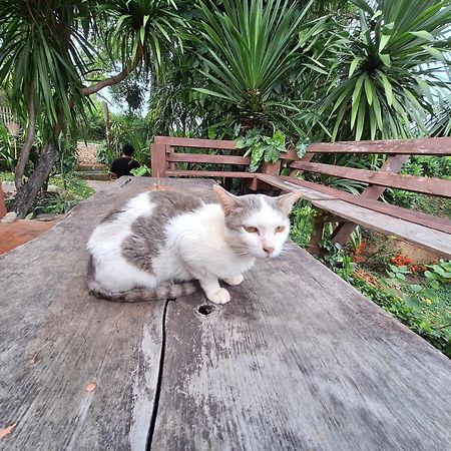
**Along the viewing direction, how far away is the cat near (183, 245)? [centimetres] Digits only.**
53.6

